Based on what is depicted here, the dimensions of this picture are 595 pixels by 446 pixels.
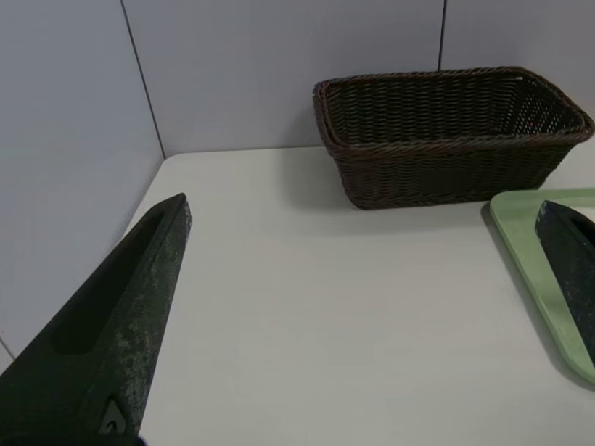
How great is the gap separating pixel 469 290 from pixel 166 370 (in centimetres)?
28.2

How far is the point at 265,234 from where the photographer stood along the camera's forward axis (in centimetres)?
53.7

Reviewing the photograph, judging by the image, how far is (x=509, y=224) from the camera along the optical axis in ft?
1.66

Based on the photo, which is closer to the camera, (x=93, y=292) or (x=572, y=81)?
(x=93, y=292)

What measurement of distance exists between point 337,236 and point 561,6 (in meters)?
0.41

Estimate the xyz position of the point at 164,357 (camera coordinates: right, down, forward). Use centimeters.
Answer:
(-11.4, 11.6, 40.7)

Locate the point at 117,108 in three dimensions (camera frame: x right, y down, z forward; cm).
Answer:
(-21.3, -13.6, 56.8)

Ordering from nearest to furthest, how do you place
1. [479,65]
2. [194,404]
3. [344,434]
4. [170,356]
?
1. [344,434]
2. [194,404]
3. [170,356]
4. [479,65]

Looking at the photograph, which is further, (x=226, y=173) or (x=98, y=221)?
(x=226, y=173)

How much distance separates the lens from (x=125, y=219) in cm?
57.5

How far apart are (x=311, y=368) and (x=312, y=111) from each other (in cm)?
40.0

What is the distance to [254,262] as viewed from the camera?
0.50m

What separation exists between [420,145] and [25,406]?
44.8cm

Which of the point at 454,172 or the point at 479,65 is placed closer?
the point at 454,172

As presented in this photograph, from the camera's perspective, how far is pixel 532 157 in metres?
0.49

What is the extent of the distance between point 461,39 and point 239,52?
0.29 m

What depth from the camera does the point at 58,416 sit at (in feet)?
0.21

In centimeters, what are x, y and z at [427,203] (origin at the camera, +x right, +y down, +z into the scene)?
(15.6, -2.3, 55.0)

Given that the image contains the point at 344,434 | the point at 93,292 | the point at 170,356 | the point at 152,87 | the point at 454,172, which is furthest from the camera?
the point at 152,87

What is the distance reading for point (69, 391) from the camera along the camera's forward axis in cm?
6.8

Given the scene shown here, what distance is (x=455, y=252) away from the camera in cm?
48.0

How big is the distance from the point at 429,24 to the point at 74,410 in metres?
0.62

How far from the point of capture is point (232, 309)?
44.6cm
